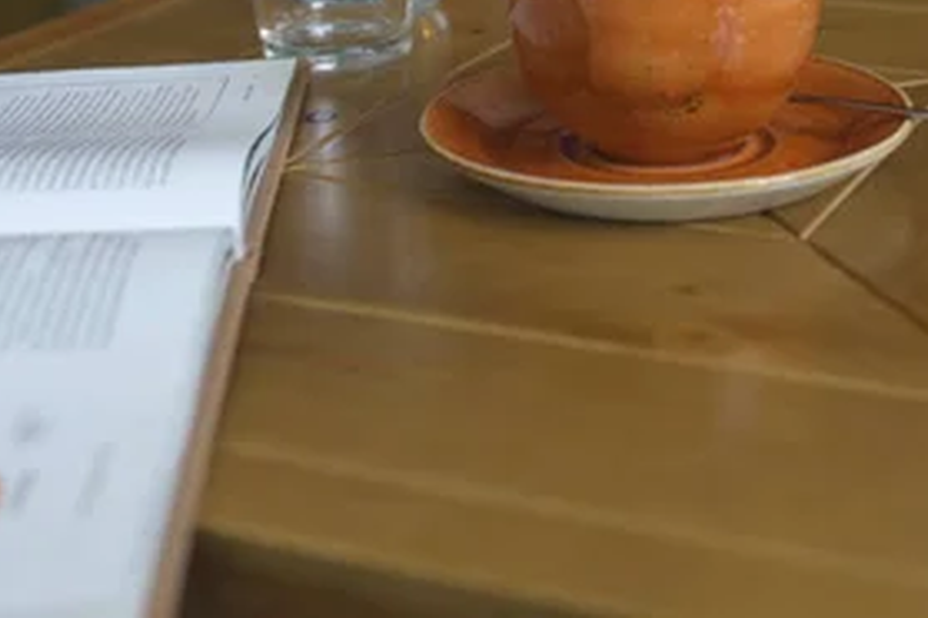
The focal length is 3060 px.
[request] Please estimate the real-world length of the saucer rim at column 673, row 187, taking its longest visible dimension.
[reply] 0.149 m
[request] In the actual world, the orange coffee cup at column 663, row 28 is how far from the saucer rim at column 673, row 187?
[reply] 0.052 m
